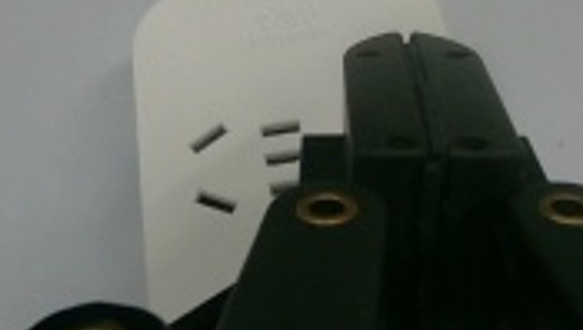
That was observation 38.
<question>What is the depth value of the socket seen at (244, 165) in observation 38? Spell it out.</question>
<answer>six inches</answer>
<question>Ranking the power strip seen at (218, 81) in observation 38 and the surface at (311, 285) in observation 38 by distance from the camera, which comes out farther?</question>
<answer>the power strip seen at (218, 81) in observation 38</answer>
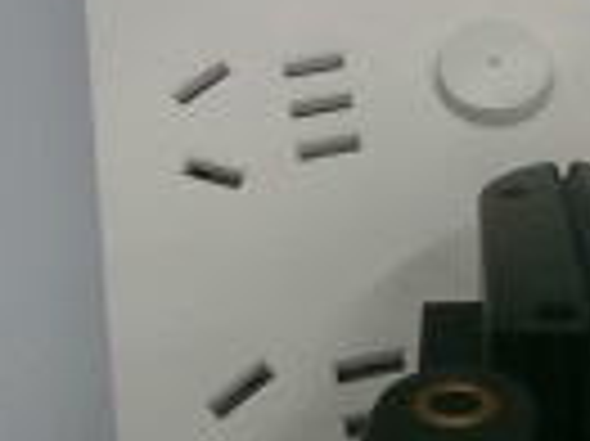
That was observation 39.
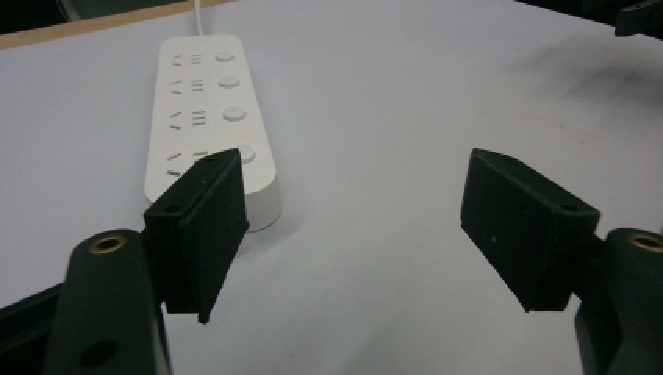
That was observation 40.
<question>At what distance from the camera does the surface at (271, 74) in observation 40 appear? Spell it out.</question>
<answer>thirteen inches</answer>
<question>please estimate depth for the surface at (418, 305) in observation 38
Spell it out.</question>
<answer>three inches</answer>
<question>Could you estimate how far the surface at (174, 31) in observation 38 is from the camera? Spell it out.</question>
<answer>six inches</answer>
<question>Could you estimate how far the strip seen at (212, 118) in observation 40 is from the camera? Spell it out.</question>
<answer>eight inches</answer>
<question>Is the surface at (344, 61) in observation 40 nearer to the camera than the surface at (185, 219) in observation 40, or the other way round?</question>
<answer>the surface at (185, 219) in observation 40</answer>
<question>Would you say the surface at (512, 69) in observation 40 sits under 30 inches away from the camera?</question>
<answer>yes</answer>
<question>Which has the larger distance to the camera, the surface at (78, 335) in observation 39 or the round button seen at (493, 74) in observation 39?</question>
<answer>the surface at (78, 335) in observation 39</answer>
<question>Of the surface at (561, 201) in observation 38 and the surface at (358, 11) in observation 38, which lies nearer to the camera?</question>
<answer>the surface at (561, 201) in observation 38</answer>
